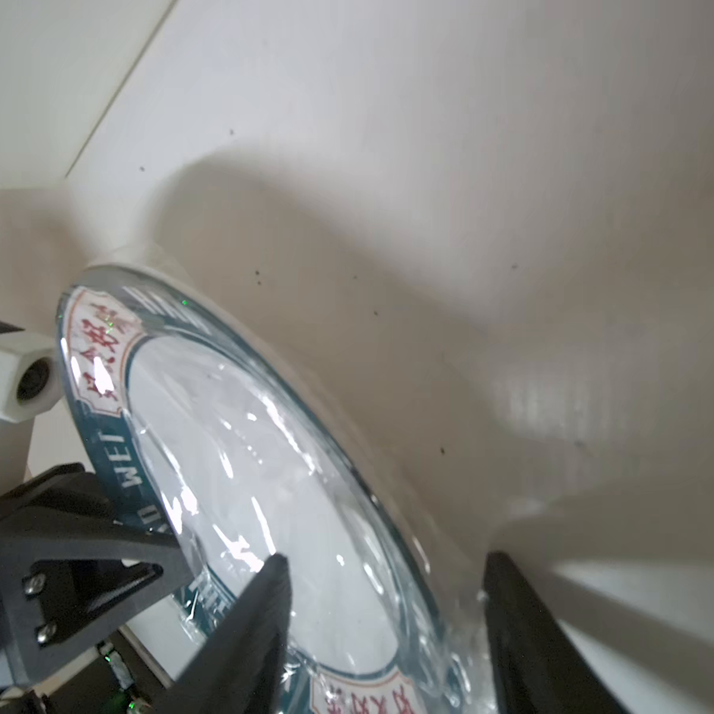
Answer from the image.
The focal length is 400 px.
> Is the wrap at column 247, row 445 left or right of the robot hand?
left
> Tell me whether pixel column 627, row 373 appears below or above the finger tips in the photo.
above
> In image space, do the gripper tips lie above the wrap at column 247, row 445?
no
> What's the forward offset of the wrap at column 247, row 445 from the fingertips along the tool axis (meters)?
0.037 m
